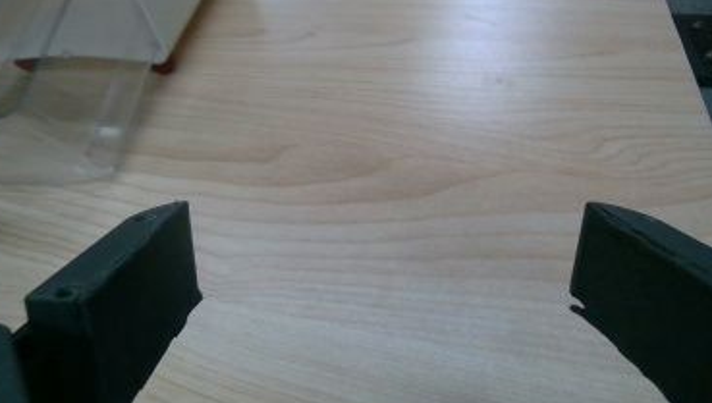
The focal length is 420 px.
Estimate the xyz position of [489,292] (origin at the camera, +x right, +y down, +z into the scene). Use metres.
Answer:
(0.052, 0.035, 0.164)

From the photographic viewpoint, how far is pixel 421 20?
26.9 cm

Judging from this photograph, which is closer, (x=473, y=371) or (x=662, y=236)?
(x=662, y=236)

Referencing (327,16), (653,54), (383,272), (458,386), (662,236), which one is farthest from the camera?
(327,16)

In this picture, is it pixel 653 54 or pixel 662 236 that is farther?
pixel 653 54

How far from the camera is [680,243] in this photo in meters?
0.073

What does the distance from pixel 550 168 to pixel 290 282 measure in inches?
5.07

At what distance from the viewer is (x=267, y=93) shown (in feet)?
0.784

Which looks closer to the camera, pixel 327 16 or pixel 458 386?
pixel 458 386

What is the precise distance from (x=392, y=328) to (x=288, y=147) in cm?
10.5

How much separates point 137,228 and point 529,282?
142 millimetres

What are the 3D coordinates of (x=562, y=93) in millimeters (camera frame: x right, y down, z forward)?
(109, -57, 222)

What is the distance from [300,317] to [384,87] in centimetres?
13.5

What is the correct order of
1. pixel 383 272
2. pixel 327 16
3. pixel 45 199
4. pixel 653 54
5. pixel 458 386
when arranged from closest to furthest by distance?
pixel 458 386, pixel 383 272, pixel 45 199, pixel 653 54, pixel 327 16

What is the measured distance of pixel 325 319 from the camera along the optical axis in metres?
0.163

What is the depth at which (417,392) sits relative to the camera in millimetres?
146

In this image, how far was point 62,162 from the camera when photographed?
0.219 meters

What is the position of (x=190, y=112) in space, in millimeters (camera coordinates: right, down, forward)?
(-94, -50, 235)

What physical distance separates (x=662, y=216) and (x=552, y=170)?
0.153 feet

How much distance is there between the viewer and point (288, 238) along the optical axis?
0.602 feet

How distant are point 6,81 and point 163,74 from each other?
0.107 metres

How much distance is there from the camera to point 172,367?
156 millimetres

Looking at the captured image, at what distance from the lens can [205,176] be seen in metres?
0.207
